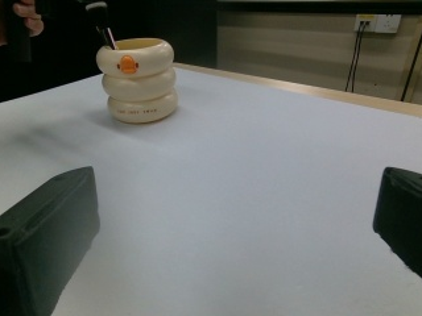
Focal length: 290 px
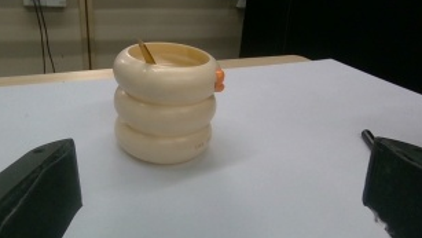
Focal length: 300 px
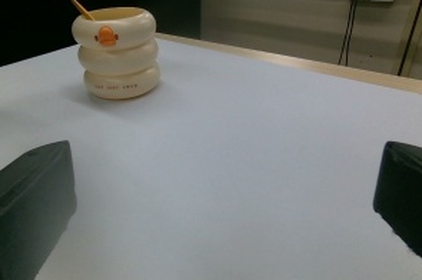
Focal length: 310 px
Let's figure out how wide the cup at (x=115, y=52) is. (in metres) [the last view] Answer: 0.097
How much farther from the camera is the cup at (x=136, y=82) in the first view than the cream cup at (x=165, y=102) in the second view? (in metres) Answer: 0.103
